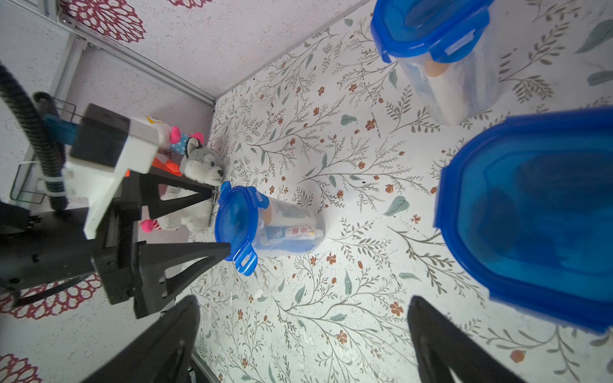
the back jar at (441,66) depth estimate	17.0 cm
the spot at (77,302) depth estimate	59.1 cm
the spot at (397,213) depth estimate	28.0 cm
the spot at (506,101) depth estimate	22.8 cm
